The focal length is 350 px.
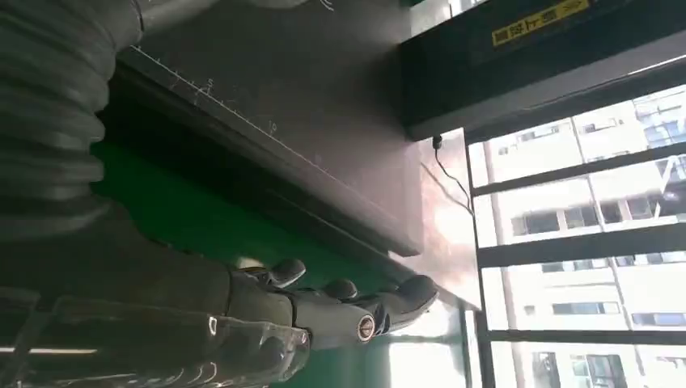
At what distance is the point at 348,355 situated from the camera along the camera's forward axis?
343 mm

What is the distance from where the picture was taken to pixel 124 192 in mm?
203

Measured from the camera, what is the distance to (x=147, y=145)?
205 mm

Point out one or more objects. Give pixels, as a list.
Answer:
- green belt (170,210)
- dark mat (307,137)
- black post (527,56)

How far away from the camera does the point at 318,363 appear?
30.7cm
